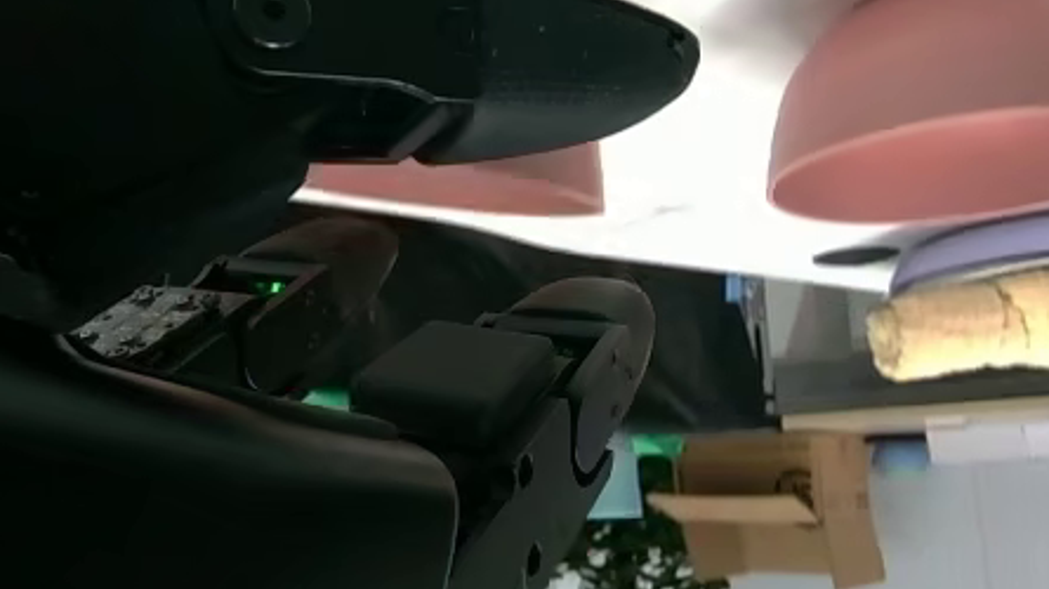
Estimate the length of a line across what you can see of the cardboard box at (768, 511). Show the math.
True span ~ 42.9 cm
Opposite edges: (658, 511), (868, 511)
Span in the image = 868 - 658 = 210 px
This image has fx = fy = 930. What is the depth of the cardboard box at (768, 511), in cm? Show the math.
Depth = focal length * true span / span in the image = 930 * 42.9 / 210 = 190.0 cm
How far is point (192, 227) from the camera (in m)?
0.083
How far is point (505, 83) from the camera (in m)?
0.096
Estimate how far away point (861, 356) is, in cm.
184.2
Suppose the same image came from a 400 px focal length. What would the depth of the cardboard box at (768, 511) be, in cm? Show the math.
Depth = focal length * true span / span in the image = 400 * 42.9 / 210 = 81.7 cm
